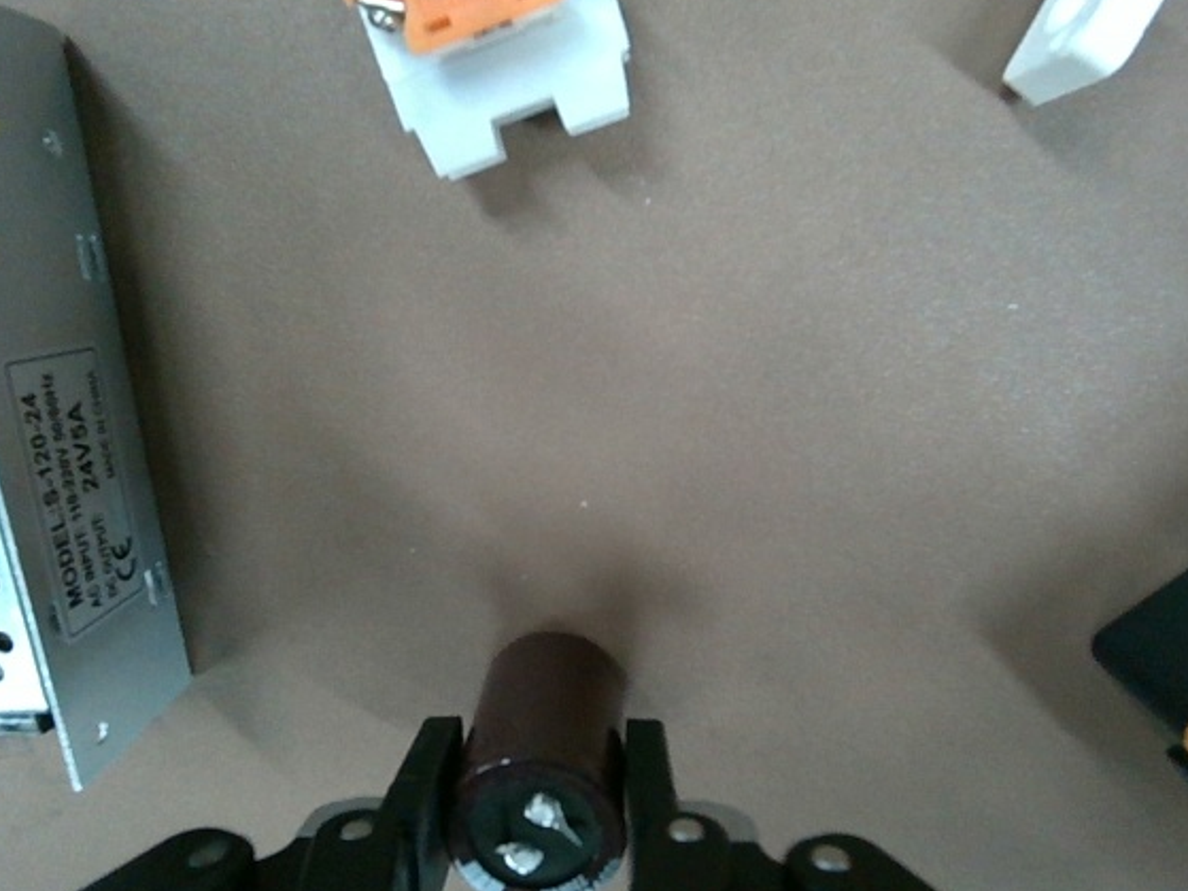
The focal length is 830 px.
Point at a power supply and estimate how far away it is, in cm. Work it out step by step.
Location: (11, 394)
Endpoints: (47, 26), (47, 724)
Apparent size = 724 − 26 = 698 px
Real size ≈ 11.6 cm
Distance = focal length × real size / apparent size = 830 × 11.6 / 698 = 13.8 cm
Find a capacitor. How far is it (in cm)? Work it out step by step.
Location: (536, 777)
Endpoints: (462, 768), (619, 768)
Apparent size = 619 − 462 = 157 px
Real size ≈ 2.6 cm
Distance = focal length × real size / apparent size = 830 × 2.6 / 157 = 13.7 cm
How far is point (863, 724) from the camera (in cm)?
17.0
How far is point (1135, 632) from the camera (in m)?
0.16
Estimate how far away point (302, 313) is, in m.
0.15
